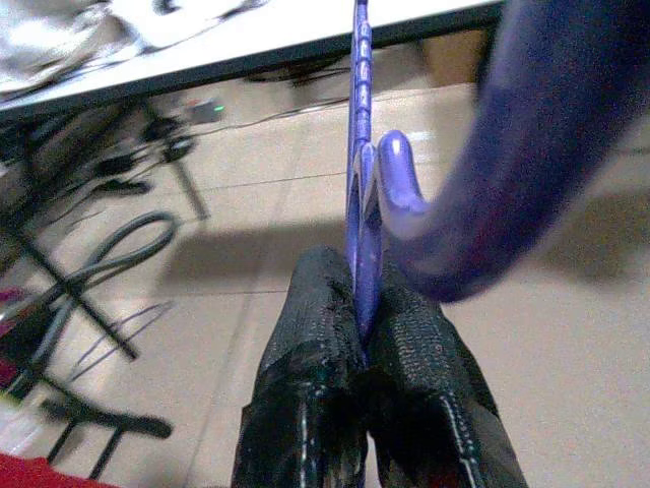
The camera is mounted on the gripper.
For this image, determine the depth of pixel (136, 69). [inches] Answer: 21 inches.
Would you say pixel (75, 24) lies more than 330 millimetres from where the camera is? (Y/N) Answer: Y.
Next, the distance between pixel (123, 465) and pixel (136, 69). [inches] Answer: 32 inches.
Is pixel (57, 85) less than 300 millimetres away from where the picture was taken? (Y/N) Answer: N.
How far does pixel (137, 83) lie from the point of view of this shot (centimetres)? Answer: 50 centimetres.
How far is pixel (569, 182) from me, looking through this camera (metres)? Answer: 0.04 metres.
